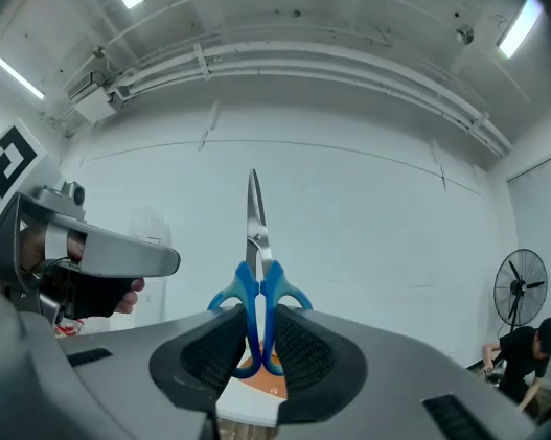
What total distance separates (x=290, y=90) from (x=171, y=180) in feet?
5.262

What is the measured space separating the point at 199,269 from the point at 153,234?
419 millimetres

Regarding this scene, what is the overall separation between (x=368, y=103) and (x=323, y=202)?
4.798 feet

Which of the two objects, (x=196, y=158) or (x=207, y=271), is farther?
(x=196, y=158)

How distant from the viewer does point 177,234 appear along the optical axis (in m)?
1.095

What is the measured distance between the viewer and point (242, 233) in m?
1.108

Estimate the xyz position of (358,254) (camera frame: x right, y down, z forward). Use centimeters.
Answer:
(60.2, 24.4, 107.5)

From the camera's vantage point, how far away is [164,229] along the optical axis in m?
1.059

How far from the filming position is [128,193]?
46.68 inches

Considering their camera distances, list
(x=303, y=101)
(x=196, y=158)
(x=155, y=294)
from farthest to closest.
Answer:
(x=303, y=101), (x=196, y=158), (x=155, y=294)

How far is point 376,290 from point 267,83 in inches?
93.43

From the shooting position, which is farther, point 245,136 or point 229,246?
point 245,136

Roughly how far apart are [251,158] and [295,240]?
2.514ft

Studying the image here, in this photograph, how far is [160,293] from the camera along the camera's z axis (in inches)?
36.66

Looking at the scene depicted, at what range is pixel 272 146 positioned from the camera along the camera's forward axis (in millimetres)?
1304

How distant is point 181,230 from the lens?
1105 mm

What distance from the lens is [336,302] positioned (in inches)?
38.84

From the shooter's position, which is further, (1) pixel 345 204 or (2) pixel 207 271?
(1) pixel 345 204

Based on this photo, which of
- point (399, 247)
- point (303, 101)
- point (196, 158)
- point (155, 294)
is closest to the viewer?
point (155, 294)

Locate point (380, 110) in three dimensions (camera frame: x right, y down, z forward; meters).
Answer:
(1.232, -1.271, 1.479)

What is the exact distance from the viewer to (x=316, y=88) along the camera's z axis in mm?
1556

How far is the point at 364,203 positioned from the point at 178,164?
5.372 ft

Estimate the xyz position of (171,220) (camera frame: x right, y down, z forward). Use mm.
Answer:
(-837, -6, 1124)
